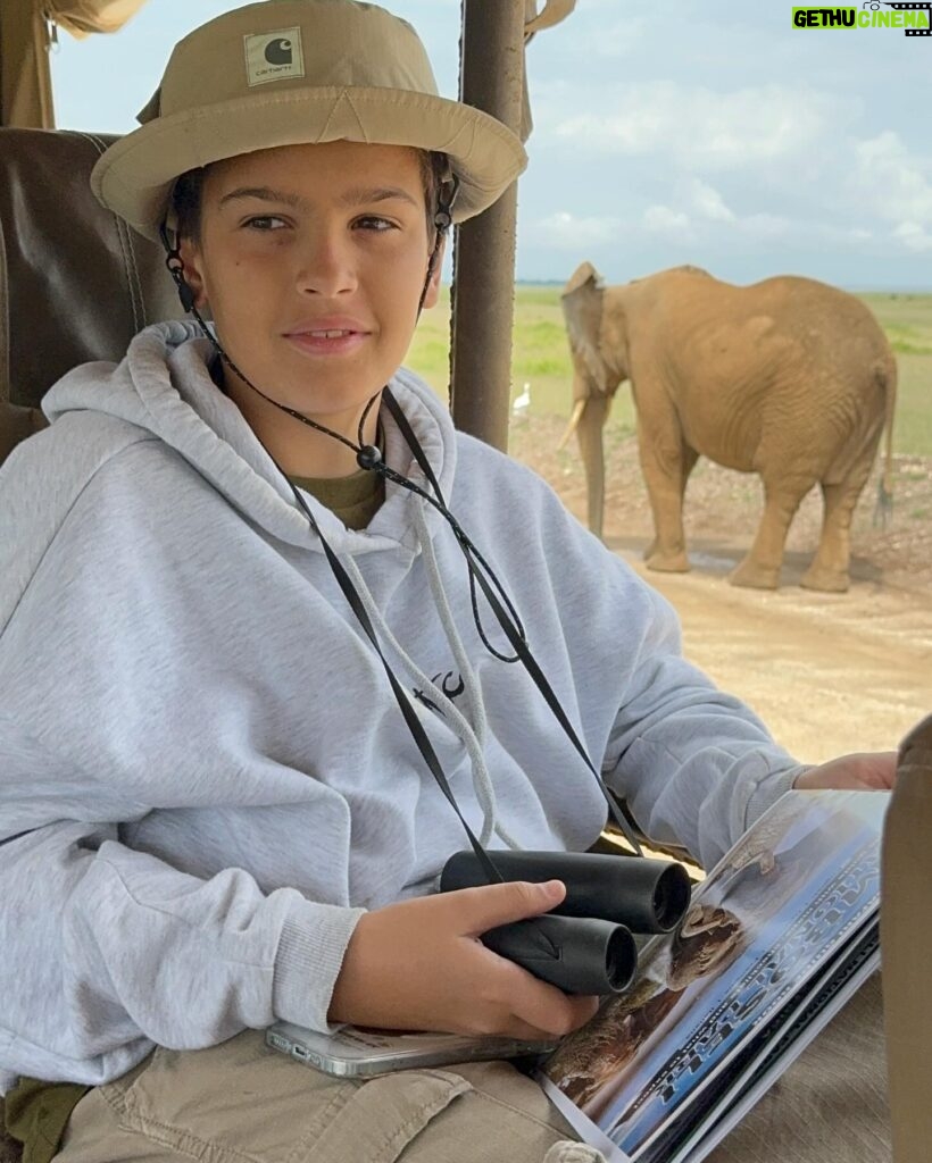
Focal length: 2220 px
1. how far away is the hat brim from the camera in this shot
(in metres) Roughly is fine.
1.3 m.
